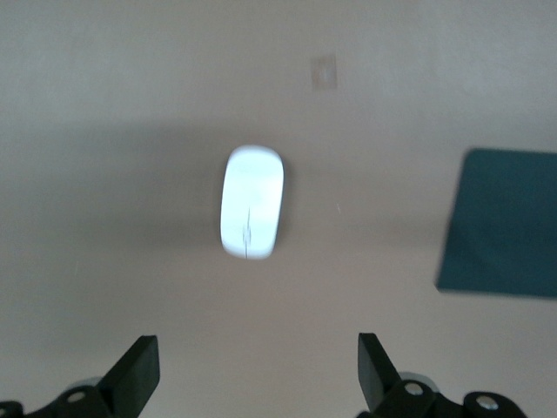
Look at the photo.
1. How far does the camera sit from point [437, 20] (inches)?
approximately 12 in
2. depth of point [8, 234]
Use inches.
approximately 15 in
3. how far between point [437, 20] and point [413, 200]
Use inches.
approximately 7 in
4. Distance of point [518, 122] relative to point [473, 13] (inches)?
approximately 4 in
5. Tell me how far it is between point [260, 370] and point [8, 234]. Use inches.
approximately 13 in
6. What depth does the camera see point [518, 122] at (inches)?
approximately 13 in
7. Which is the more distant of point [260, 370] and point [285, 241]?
point [260, 370]
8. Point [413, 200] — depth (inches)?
approximately 14 in
